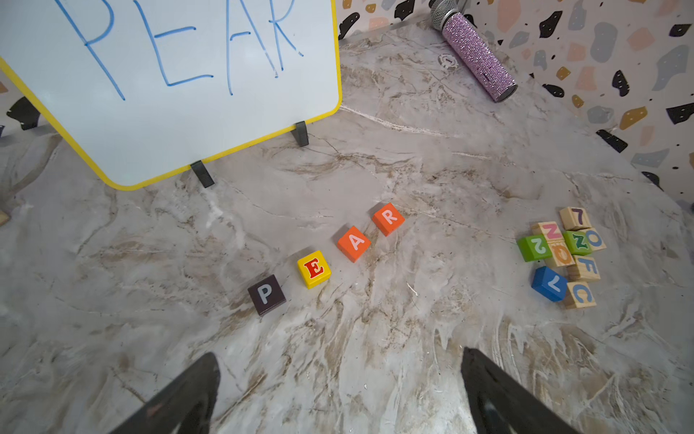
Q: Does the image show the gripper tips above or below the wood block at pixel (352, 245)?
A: below
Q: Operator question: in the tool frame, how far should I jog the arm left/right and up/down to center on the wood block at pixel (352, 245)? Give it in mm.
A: right: 12 mm and down: 61 mm
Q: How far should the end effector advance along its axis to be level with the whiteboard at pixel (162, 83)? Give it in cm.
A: ~21.0 cm
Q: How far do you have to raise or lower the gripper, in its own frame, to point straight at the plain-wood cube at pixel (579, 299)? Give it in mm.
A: down: 123 mm
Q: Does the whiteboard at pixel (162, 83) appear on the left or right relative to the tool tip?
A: left
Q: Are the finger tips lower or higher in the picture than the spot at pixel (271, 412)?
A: higher
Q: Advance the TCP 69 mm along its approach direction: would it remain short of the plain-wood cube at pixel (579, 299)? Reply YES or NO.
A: YES
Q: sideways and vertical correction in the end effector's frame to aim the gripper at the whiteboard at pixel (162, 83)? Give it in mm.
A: left: 177 mm and up: 97 mm
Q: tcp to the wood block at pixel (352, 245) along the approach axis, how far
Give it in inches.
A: ~7.2 in
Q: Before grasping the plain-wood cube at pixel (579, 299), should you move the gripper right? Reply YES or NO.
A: YES
